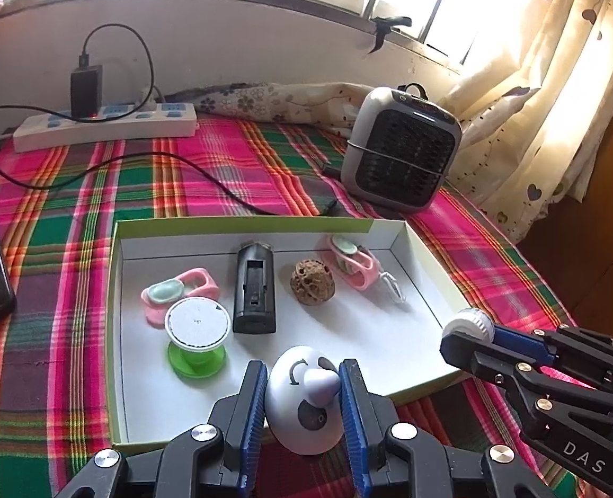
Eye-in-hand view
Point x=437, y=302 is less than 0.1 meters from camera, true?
No.
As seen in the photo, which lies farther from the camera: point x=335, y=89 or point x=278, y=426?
Point x=335, y=89.
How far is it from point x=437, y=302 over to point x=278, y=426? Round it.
About 0.20 meters.
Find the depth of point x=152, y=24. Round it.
About 0.37 meters.
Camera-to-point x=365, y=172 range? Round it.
About 0.34 meters.
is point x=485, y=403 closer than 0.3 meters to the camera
Yes.
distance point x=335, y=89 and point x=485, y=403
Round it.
About 0.47 meters.
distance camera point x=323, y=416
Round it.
About 0.10 meters.
